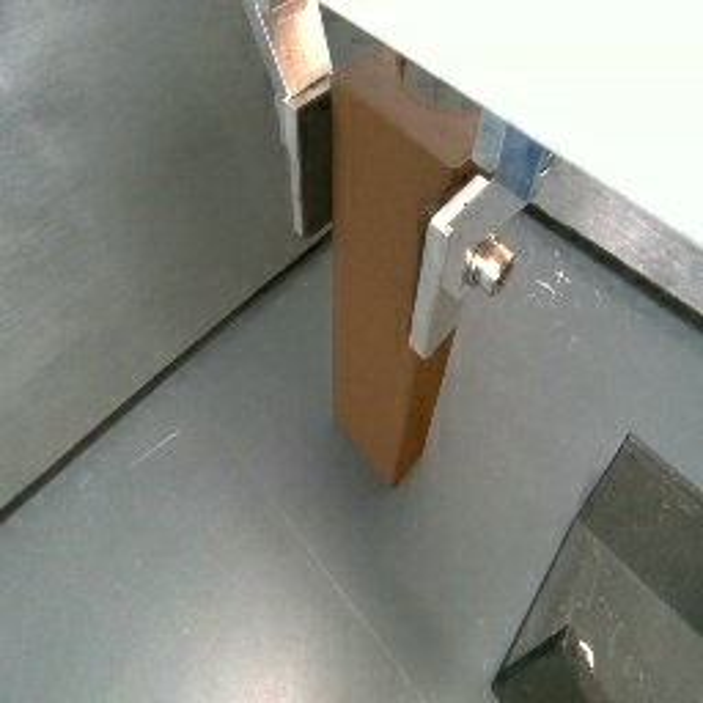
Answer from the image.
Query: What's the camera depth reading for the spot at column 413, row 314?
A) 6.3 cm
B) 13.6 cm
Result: B
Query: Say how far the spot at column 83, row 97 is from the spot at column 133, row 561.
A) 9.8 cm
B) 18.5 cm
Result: B
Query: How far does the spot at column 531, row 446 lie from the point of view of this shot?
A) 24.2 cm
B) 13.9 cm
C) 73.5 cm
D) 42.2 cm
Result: A
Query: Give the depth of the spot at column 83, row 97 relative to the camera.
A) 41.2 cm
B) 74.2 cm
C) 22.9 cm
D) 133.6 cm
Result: C
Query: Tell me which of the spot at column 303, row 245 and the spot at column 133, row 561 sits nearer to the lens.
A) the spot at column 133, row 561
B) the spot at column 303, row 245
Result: A
